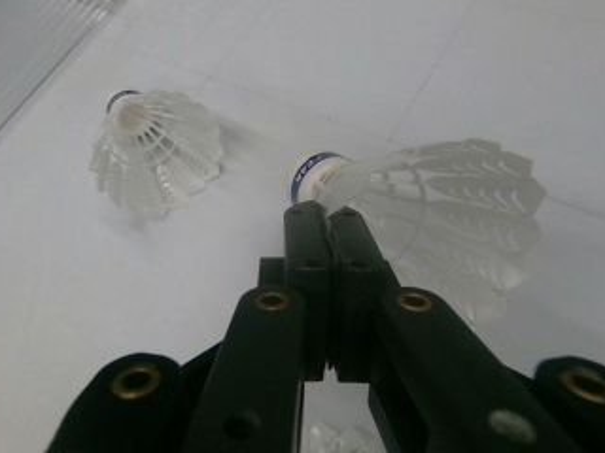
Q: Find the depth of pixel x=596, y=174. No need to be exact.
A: 18 centimetres
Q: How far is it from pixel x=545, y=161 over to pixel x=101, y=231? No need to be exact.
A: 22 centimetres
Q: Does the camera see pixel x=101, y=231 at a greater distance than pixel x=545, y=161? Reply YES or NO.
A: YES
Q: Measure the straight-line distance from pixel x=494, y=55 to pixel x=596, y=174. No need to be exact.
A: 8 centimetres
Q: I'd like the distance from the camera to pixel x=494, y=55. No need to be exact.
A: 21 centimetres
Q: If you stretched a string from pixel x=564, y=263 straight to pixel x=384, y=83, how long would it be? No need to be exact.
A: 12 centimetres
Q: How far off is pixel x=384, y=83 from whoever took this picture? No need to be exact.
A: 22 centimetres
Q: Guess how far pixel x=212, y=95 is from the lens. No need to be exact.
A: 24 centimetres
